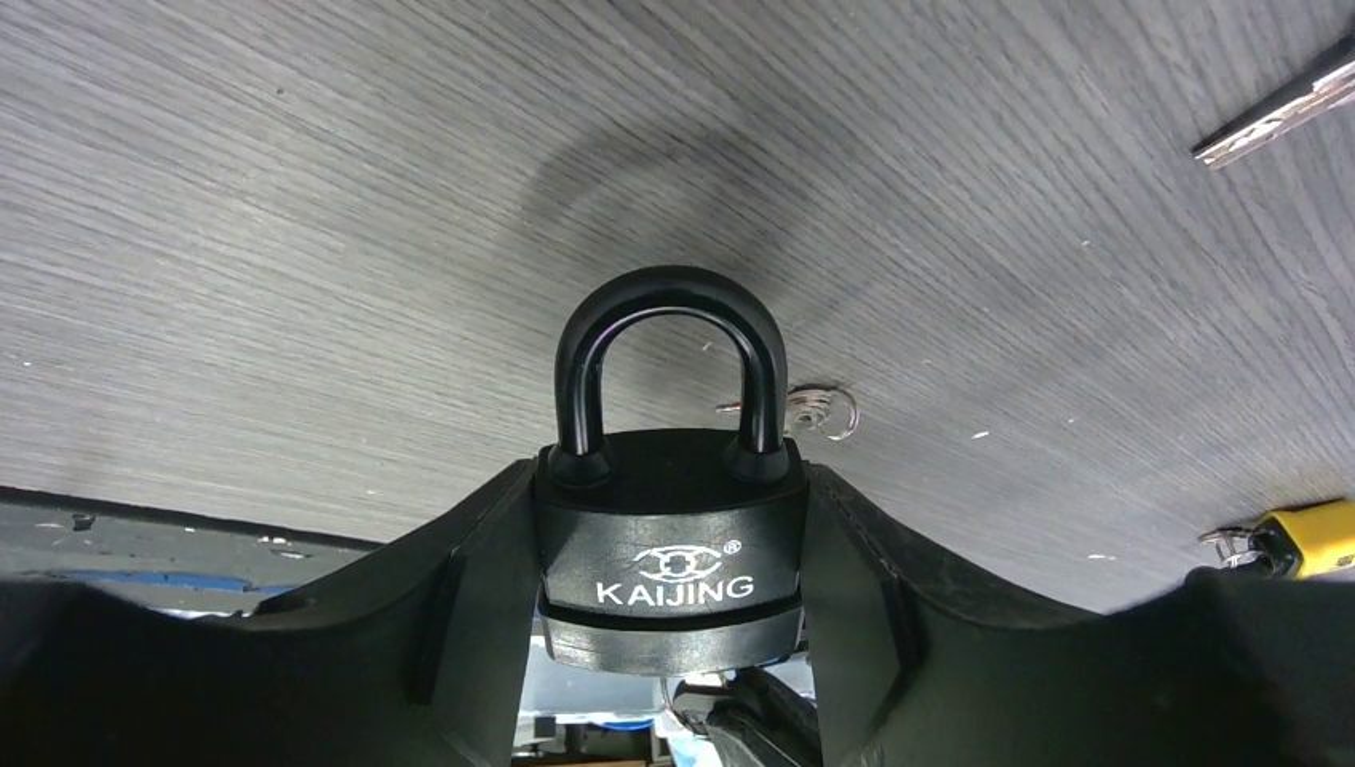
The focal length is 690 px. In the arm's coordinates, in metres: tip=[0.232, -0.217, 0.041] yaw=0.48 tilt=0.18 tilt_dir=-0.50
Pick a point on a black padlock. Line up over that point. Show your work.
Black padlock: at (668, 552)
Where the gripper would land: (662, 470)
Error right in the image: about -0.001 m
Error up in the image: about 0.017 m, ignoring height (the point only appears below the landing spot because of the viewpoint)
Image right, in the arm's axes = (cos(yaw), sin(yaw)) = (cos(0.48), sin(0.48)) = (0.887, 0.462)
Image up, in the arm's axes = (-sin(yaw), cos(yaw)) = (-0.462, 0.887)
Move = error right * image right + error up * image up = -0.001 * (0.887, 0.462) + 0.017 * (-0.462, 0.887) = (-0.009, 0.015) m
Goal = tip + move = (0.232, -0.217) + (-0.009, 0.015) = (0.223, -0.202) m
Distance to move = sqrt((-0.009)^2 + 0.015^2) = 0.017 m
Already lined up (within 0.02 m)? 0.017 < 0.02, so yes
